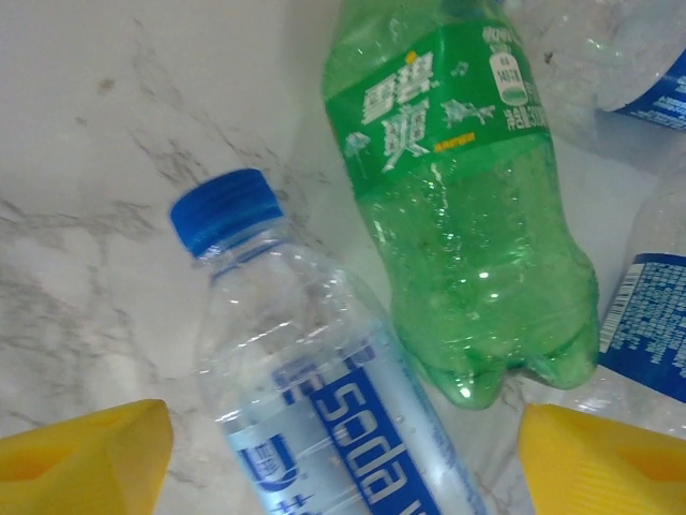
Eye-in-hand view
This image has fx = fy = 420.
Question: camera frame: the location of the blue cap at column 237, row 201 relative to the bottle at column 436, row 115, as left/right, up/down, forward/back distances? [cm]
Answer: Left: 5.3 cm; down: 1.9 cm; forward: 1.7 cm

Question: Does the blue cap at column 237, row 201 have a width smaller than 3 cm? Yes or no?
Answer: Yes

